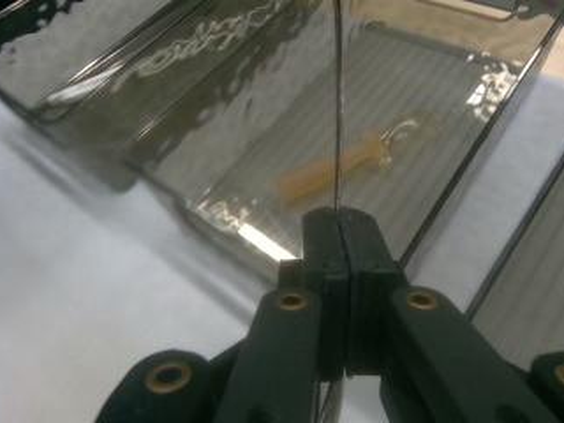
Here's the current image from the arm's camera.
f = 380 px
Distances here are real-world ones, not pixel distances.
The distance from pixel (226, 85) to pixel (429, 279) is 16.9 cm.
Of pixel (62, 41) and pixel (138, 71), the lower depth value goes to pixel (138, 71).
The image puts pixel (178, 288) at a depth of 24.2 cm.
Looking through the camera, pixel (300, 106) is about 30.4 cm away.
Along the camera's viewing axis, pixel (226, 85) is 24.1 cm out.
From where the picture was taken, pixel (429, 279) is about 21.7 cm away.
